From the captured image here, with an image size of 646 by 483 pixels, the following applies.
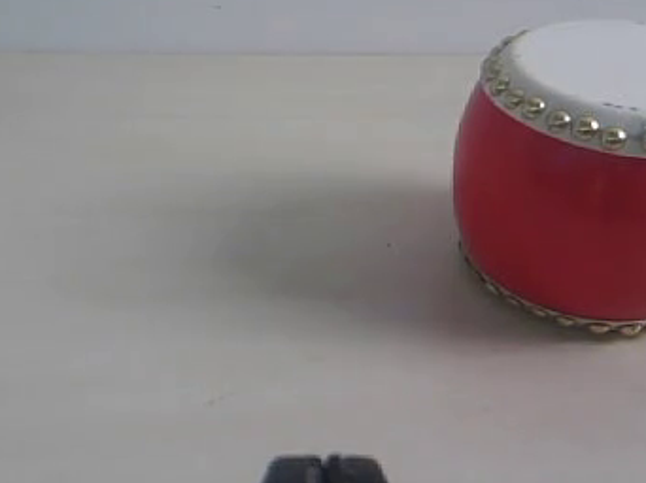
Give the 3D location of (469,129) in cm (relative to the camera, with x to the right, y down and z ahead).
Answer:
(6.3, -4.8, 40.1)

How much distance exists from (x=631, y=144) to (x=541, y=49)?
67 millimetres

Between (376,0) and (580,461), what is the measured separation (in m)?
0.385

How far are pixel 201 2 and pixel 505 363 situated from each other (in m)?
0.362

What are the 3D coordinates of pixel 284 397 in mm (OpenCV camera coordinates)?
(-16, 63, 374)

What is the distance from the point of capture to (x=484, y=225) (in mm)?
407

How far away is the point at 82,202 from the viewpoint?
1.620 feet

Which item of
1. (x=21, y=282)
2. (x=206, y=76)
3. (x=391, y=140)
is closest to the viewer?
(x=21, y=282)

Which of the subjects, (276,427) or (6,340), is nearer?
(276,427)

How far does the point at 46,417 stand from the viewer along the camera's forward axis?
362mm

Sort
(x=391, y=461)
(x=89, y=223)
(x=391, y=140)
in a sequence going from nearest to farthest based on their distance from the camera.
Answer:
(x=391, y=461) < (x=89, y=223) < (x=391, y=140)

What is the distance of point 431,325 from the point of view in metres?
0.415

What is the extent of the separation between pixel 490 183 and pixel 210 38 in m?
0.322

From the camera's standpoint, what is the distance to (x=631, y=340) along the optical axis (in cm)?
40.9

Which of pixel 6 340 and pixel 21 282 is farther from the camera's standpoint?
pixel 21 282

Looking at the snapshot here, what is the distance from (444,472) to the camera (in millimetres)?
343

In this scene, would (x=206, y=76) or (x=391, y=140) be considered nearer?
(x=391, y=140)

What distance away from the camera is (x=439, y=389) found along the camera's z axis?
0.380 meters

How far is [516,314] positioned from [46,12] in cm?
40.0

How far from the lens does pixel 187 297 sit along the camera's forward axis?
42.8cm

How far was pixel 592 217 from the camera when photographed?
0.367m

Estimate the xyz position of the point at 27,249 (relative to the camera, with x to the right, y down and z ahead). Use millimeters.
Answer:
(-145, 4, 457)

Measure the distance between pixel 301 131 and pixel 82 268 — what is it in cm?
17.9
